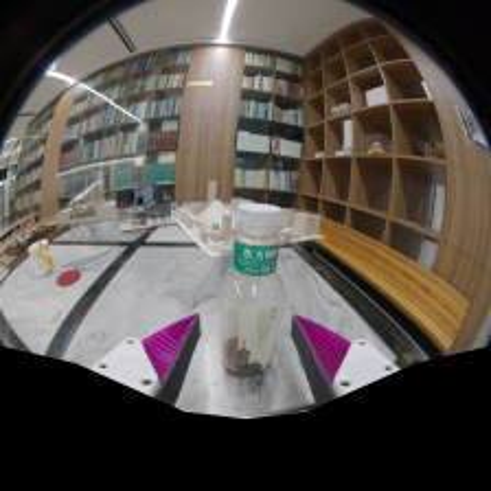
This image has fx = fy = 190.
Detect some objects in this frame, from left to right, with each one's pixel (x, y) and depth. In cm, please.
- clear plastic bottle: [253, 294], 16.4 cm
- bookshelf: [270, 117], 214.9 cm
- wooden cube shelf: [312, 169], 246.5 cm
- wooden cube shelf: [334, 211], 218.5 cm
- wooden cube shelf: [336, 174], 201.4 cm
- wooden cube shelf: [371, 176], 153.4 cm
- wooden cube shelf: [373, 226], 171.0 cm

